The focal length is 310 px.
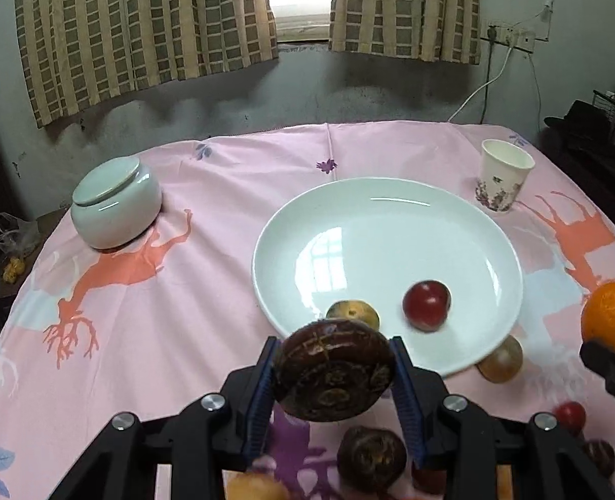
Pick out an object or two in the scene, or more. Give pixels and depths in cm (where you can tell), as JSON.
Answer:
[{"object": "dark brown round fruit", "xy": [334, 371], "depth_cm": 8.8}, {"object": "pink tablecloth", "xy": [155, 327], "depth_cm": 26.6}, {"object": "yellow-brown fruit", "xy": [354, 313]}, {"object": "lidded white jar", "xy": [116, 209], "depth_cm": 33.0}, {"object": "white plate", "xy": [475, 226], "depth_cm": 30.9}, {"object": "red fruit", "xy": [427, 305], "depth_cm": 22.2}]

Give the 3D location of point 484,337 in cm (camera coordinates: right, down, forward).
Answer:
(14.1, 6.9, 21.3)

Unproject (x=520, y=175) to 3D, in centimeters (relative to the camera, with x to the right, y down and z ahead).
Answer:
(24.5, -9.1, 29.4)

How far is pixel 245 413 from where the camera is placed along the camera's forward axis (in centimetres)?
7.4

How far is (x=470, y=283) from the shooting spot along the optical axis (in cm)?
27.1

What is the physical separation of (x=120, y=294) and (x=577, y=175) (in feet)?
4.26

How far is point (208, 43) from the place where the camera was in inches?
27.92

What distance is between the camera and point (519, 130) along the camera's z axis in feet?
3.22

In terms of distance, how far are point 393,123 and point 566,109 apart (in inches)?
41.47

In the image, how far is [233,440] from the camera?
0.216 feet

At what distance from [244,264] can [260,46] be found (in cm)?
76.1

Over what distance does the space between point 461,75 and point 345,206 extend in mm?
894

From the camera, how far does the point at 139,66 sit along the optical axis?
699 millimetres

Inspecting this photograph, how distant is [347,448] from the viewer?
0.17m

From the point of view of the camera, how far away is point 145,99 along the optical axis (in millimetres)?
864

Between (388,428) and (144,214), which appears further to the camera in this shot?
(144,214)

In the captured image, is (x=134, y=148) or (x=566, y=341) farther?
(x=134, y=148)

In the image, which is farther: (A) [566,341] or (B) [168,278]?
(B) [168,278]
